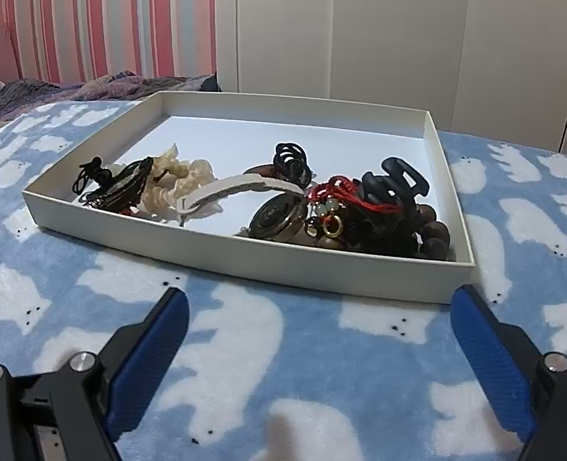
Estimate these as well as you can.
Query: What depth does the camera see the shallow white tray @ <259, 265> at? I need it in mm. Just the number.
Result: 204
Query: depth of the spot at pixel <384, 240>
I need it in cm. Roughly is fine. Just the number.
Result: 21
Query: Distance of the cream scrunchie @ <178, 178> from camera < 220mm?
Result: no
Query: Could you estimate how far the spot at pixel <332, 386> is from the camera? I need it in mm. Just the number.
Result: 159
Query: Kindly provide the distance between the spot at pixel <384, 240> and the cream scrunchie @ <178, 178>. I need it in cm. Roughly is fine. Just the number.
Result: 17
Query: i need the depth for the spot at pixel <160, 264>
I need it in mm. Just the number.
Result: 227
